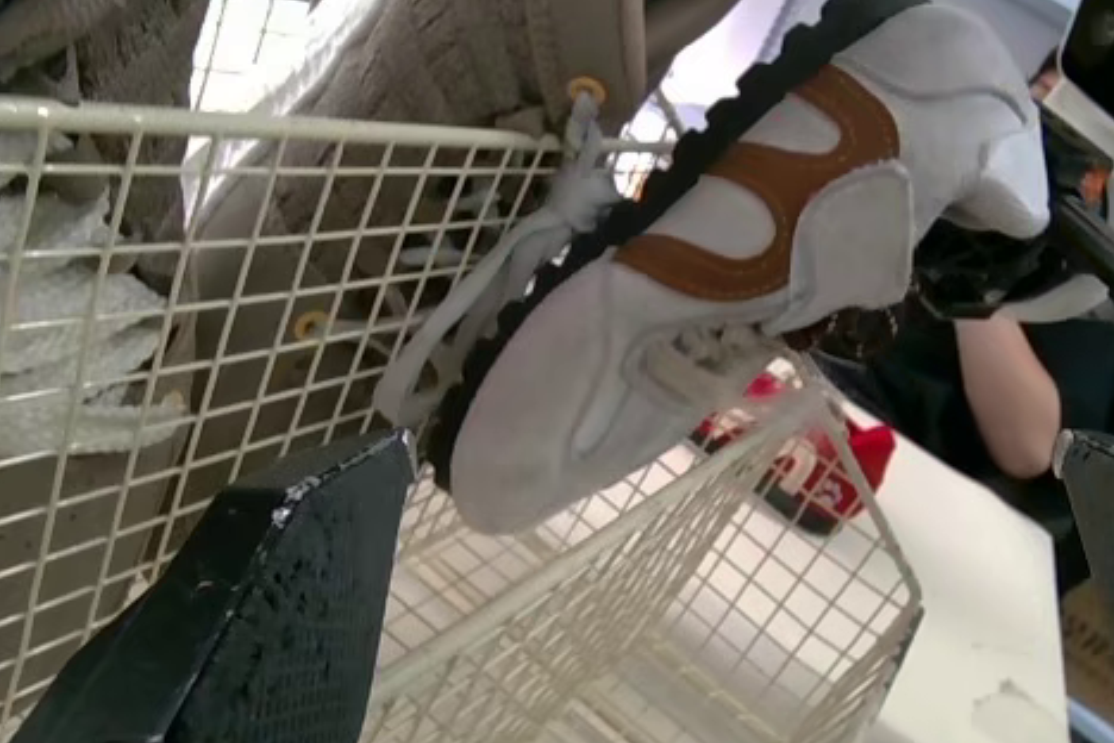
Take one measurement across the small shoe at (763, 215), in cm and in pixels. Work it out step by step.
True span ≈ 14.2 cm
Edges: (443, 405), (1015, 67)
Span in the image = sqrt((1015 - 443)^2 + (405 - 67)^2) = 664 px
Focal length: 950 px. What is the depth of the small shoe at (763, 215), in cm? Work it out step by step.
Distance from the camera = focal length * true span / span in the image = 950 * 14.2 / 664 = 20.3 cm
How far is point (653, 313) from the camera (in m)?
0.20
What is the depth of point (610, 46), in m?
0.19
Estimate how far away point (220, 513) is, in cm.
7.3
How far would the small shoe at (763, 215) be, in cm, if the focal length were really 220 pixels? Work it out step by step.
Distance from the camera = focal length * true span / span in the image = 220 * 14.2 / 664 = 4.7 cm
